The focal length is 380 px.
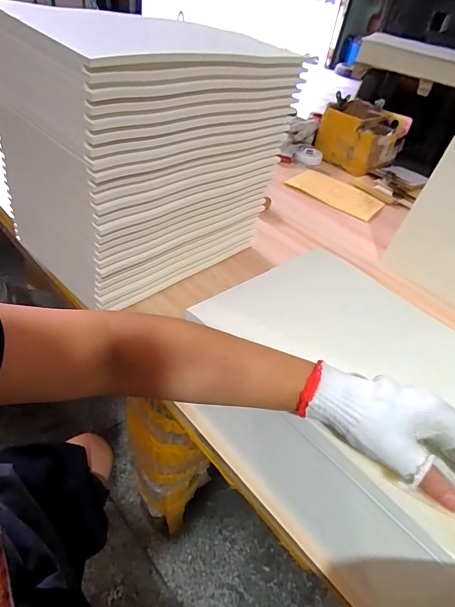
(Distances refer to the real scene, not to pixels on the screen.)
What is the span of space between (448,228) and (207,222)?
18.84 inches

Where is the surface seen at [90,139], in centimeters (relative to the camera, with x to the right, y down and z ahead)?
(-14.8, -17.7, 40.8)

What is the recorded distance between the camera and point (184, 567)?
1.074m

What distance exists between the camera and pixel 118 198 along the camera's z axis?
47.3 centimetres

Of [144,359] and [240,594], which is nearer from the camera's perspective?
[144,359]

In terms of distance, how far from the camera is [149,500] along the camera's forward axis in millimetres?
946

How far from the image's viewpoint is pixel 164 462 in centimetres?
76.5

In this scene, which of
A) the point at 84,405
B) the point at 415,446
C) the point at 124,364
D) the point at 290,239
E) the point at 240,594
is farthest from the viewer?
the point at 84,405

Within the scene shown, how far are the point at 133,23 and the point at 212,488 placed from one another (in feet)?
4.058

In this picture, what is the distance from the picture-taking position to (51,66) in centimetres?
40.9

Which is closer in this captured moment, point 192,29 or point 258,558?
point 192,29

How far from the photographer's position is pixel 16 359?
289 mm

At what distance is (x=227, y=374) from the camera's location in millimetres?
333

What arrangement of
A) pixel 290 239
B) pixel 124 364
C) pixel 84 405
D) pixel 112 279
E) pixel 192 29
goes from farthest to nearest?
pixel 84 405 → pixel 290 239 → pixel 192 29 → pixel 112 279 → pixel 124 364

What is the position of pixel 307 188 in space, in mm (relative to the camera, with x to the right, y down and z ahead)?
(228, -330, 1106)

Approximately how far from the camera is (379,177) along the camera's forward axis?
1160mm

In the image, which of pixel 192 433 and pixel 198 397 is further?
pixel 192 433

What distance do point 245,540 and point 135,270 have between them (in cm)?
96.3

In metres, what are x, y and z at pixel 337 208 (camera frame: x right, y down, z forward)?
(0.296, -0.256, 1.043)

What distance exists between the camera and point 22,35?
1.395 ft

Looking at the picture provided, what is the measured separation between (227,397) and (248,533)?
1.021 meters

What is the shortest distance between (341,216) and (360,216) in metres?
0.052

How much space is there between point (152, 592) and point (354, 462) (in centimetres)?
98.1
